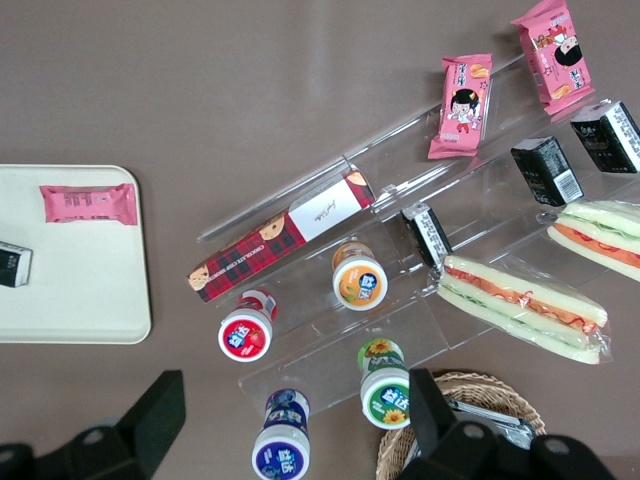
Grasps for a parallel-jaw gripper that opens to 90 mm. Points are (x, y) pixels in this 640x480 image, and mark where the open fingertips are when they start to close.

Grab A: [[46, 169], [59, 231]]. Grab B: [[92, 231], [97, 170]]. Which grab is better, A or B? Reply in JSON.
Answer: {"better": "B", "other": "off_balance"}

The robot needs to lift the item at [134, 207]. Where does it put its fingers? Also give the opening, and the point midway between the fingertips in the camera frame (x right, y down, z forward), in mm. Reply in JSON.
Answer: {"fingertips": [[94, 224], [95, 177]], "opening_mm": 65, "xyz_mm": [-319, -55, 531]}

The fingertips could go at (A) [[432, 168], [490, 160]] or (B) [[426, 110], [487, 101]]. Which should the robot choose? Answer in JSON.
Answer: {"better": "B", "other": "slips"}

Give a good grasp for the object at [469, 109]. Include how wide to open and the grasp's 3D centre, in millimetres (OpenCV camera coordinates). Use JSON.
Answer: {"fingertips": [[422, 100], [490, 112]], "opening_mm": 87, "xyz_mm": [165, -167, 478]}

